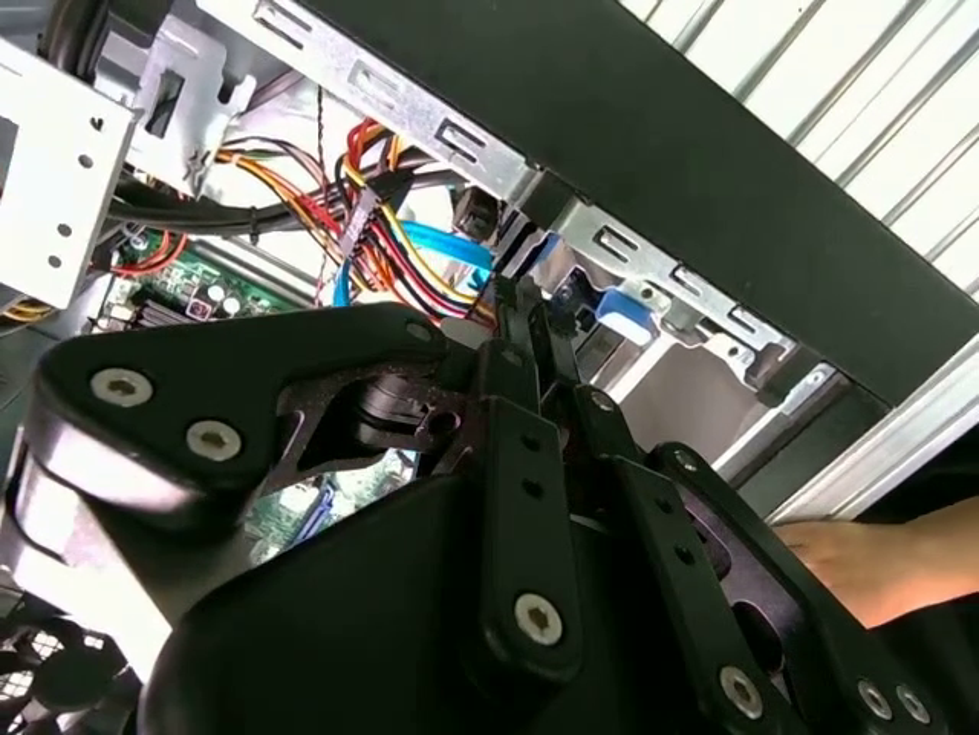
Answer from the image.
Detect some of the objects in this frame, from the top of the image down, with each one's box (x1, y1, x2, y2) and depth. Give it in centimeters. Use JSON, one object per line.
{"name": "silver metal bracket", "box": [197, 0, 537, 202], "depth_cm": 12.8}
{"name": "black cable", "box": [76, 0, 109, 84], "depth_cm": 14.7}
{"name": "silver metal bracket", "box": [96, 15, 255, 196], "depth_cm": 23.3}
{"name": "silver metal bracket", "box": [0, 40, 133, 308], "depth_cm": 14.3}
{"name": "black cable", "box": [411, 170, 468, 190], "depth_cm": 24.1}
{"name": "silver metal bracket", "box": [554, 201, 794, 352], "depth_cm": 15.5}
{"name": "blue flat cable", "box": [402, 220, 493, 271], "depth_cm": 21.9}
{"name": "green circuit board", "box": [119, 236, 297, 317], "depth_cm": 31.8}
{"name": "black computer fan", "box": [0, 605, 125, 735], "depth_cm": 33.2}

